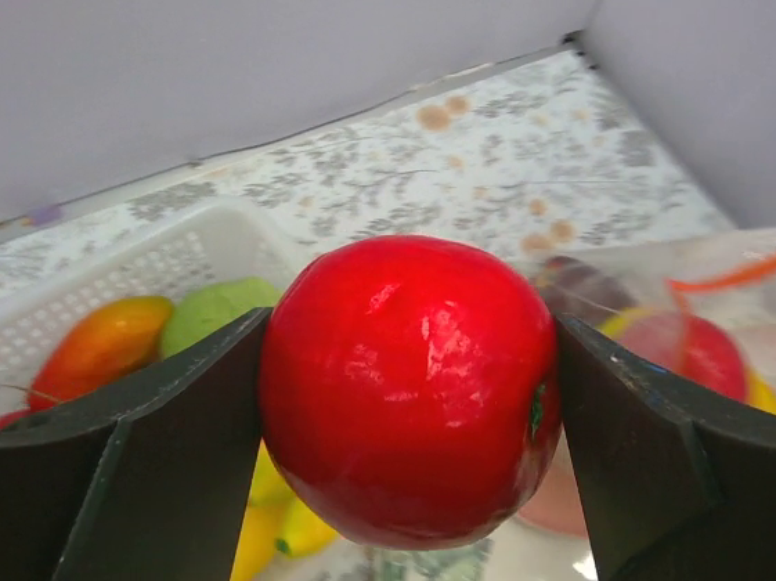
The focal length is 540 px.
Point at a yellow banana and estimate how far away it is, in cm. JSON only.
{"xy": [305, 534], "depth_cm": 26.0}
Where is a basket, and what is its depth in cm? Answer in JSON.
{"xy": [222, 238], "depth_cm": 43.7}
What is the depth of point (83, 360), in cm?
37.2
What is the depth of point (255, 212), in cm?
42.6
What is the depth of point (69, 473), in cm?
6.0
